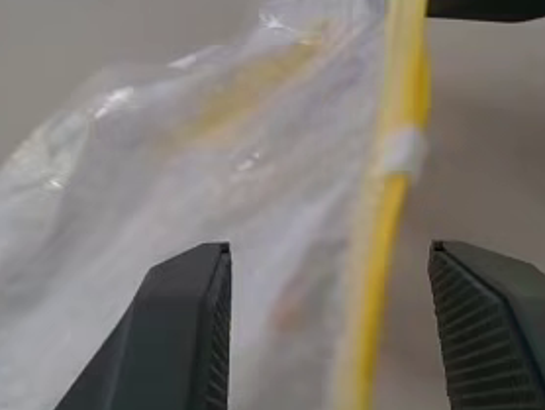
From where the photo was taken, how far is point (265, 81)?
0.254 meters

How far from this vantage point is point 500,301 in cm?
7.9

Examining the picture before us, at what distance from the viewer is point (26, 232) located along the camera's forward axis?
277mm

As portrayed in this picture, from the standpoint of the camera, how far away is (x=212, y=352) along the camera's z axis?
0.243ft

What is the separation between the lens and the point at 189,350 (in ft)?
0.236

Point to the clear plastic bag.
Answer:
(159,193)

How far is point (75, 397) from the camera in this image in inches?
2.79

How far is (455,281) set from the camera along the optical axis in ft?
0.304

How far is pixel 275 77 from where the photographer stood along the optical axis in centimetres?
25.0
